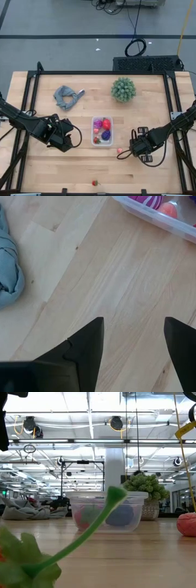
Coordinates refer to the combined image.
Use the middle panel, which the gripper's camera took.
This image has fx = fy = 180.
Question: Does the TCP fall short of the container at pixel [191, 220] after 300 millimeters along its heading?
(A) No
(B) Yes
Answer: A

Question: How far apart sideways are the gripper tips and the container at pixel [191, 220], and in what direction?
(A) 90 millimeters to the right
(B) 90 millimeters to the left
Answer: A

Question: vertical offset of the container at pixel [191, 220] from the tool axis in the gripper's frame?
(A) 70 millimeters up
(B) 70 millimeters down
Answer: A

